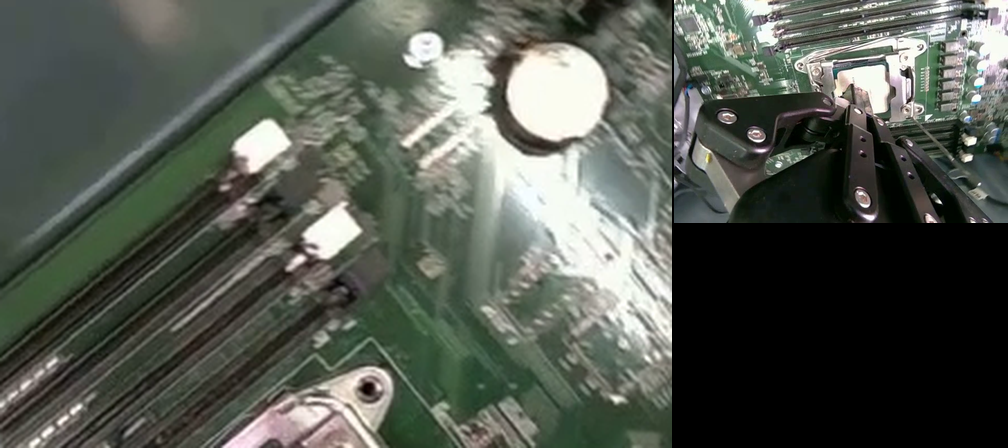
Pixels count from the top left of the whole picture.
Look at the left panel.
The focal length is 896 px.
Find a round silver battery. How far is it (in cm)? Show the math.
Pixel: (556, 91)
Edges: (488, 110), (609, 85)
Span in pixels = sqrt((609 - 488)^2 + (110 - 85)^2) = 124 px
Actual span: about 2.4 cm
Distance from the camera = focal length * actual span / span in pixels = 896 * 2.4 / 124 = 17.3 cm
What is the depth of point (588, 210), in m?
0.183
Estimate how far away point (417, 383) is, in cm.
18.1
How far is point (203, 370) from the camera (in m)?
0.178
